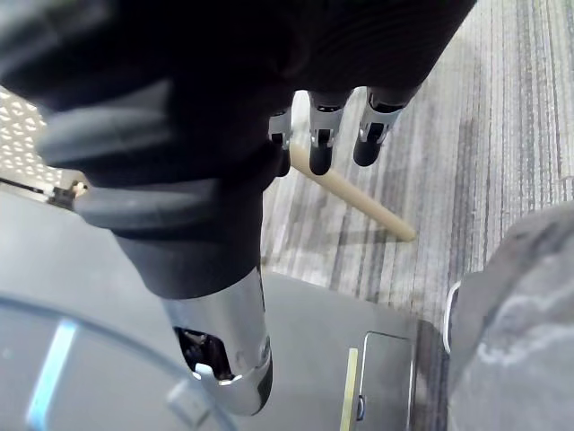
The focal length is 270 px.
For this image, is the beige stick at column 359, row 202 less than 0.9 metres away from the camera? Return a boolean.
true

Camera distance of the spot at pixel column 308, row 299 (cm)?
around 25.0 centimetres

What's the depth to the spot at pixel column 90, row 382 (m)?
around 0.151 metres

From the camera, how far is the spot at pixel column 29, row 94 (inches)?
around 1.6 inches

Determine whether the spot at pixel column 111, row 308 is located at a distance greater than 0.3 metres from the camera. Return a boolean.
false

